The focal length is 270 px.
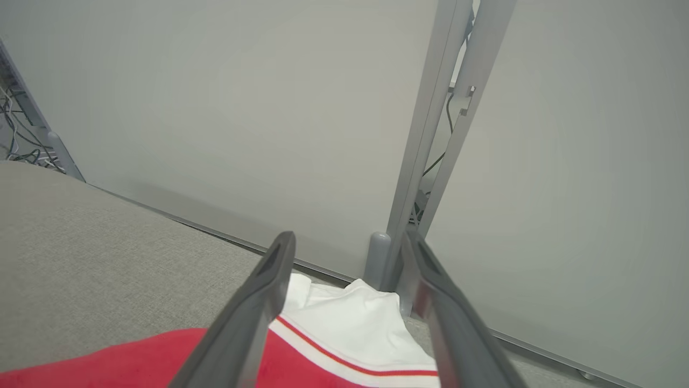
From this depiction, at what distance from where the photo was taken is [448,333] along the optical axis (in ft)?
0.218

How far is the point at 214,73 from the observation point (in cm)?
45.6

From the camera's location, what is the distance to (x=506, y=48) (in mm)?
288

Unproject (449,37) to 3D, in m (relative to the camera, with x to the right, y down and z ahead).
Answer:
(0.119, -0.202, 0.299)

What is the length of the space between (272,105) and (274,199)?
195mm

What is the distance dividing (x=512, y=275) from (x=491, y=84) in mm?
304

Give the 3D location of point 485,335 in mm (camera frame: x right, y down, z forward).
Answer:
(34, 29, 64)

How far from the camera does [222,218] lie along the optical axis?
2.072ft

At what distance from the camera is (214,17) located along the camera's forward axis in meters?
0.400

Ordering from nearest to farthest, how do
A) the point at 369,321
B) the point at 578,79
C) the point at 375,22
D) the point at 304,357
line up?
the point at 304,357
the point at 369,321
the point at 578,79
the point at 375,22

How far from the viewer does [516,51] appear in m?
0.286

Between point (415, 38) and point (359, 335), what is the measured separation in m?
0.329

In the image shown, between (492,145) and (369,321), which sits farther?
(492,145)

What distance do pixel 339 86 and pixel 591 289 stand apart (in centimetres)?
48.4

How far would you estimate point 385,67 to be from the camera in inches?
13.58

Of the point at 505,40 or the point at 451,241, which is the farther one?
the point at 451,241

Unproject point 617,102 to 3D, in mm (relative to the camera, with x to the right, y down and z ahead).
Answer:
(288, -119, 268)

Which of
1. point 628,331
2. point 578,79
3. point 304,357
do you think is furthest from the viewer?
point 628,331

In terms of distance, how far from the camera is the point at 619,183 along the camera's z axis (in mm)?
305

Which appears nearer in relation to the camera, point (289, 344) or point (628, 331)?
point (289, 344)

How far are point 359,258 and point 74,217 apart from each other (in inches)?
17.41

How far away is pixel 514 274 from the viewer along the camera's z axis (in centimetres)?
43.6

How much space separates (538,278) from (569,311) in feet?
0.267
